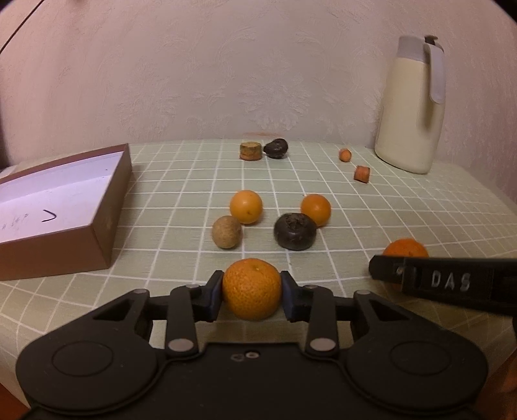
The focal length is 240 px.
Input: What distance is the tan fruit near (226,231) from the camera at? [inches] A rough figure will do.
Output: 8
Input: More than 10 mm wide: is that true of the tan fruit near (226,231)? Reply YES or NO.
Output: YES
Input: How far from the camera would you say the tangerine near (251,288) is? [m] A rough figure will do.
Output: 0.13
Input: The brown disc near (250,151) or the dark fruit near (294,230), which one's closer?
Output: dark fruit
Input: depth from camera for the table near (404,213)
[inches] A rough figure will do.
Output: 11
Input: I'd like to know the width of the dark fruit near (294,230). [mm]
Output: 38
